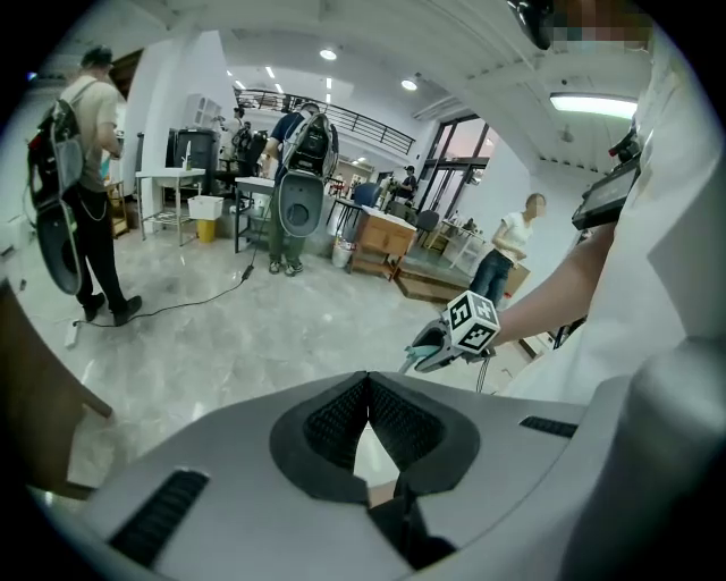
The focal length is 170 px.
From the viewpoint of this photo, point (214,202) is 1.49 meters away.
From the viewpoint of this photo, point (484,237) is 3.15 meters away.
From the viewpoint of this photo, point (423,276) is 2.47 meters away.
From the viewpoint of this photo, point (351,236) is 2.27 meters away.
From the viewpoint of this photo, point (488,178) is 3.03 meters away.
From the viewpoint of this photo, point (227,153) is 1.92 meters away.
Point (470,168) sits 3.60 meters from the camera.
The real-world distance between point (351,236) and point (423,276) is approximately 1.19 meters.
